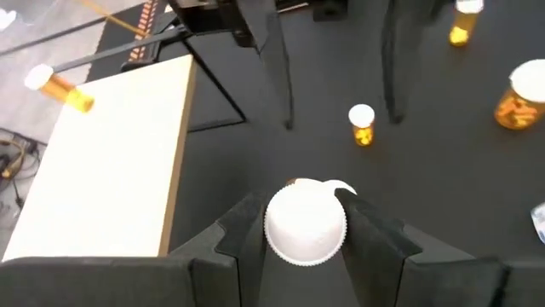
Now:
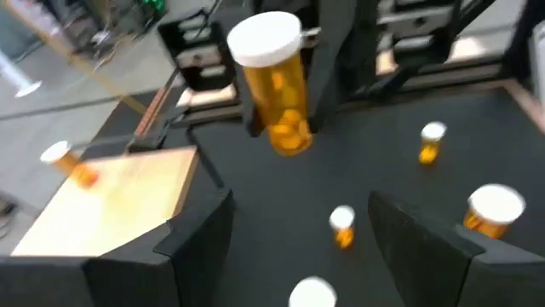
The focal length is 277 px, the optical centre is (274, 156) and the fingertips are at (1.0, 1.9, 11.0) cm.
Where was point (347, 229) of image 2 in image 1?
[367, 126]
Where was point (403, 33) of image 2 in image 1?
out of view
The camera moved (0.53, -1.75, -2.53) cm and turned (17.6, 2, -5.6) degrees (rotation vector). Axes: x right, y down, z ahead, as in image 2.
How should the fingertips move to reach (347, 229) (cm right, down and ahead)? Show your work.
Match in image 1: (367, 126)
Lens distortion: small
Corrected for the turn = (367, 126) rotated by (-17.6, -2, 5.6) degrees = (356, 221)
Shift in x = 356 - 347 = 9 px, too small to triangulate
Estimated depth ≈ 34.2 cm
Right of the camera = (x - centre x) · depth / focal length = (347 - 274) · 34.2 / 277 = 9.0 cm
Down from the camera = (y - centre y) · depth / focal length = (229 - 156) · 34.2 / 277 = 9.0 cm
From the fingertips = (right, down, depth) - fingertips = (9.0, 9.0, 34.2) - (1.0, 1.9, 11.0) = (8.0, 7.1, 23.2) cm
Between the fingers? no
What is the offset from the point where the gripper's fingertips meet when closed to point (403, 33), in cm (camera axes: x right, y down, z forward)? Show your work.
Match in image 1: out of view, so can't triangulate
Estimated depth ≈ 15.8 cm
Right of the camera = (x - centre x) · depth / focal length = (403 - 274) · 15.8 / 277 = 7.4 cm
Down from the camera = (y - centre y) · depth / focal length = (33 - 156) · 15.8 / 277 = -7.0 cm
From the fingertips = (right, down, depth) - fingertips = (7.4, -7.0, 15.8) - (1.0, 1.9, 11.0) = (6.4, -8.9, 4.8) cm
Between the fingers? no
